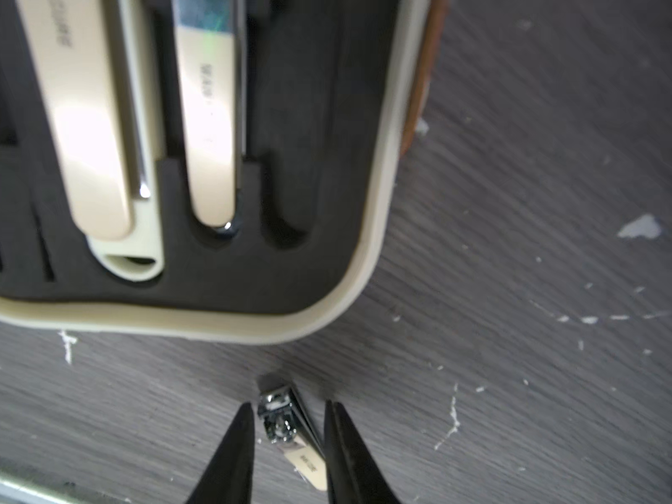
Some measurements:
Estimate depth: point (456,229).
8.2 centimeters
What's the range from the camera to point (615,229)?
8.8 centimeters
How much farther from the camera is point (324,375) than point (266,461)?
3.0 centimeters
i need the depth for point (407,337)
9.4 centimeters
